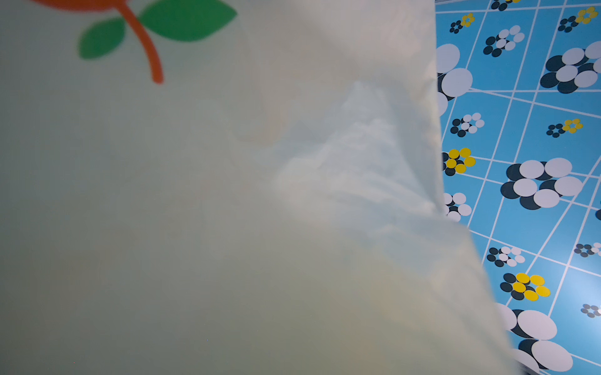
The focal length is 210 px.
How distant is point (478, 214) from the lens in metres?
0.642

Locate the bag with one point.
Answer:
[227,194]

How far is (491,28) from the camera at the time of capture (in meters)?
0.574

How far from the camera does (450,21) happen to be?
0.620m

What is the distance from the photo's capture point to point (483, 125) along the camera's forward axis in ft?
1.998

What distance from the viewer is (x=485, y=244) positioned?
64.2 centimetres

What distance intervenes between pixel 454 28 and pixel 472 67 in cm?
12.1

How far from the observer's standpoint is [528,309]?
60.7cm

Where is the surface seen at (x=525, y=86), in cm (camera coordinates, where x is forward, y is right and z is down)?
(55.3, 56.0, -21.8)

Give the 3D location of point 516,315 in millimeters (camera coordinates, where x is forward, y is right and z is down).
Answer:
(626, 603, 393)

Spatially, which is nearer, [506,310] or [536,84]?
[536,84]

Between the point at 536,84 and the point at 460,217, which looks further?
the point at 460,217

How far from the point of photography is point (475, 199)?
2.104 ft

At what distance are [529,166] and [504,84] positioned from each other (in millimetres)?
218

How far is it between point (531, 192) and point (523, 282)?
248mm

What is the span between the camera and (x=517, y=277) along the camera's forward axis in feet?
2.000

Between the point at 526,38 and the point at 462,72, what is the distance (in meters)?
0.143
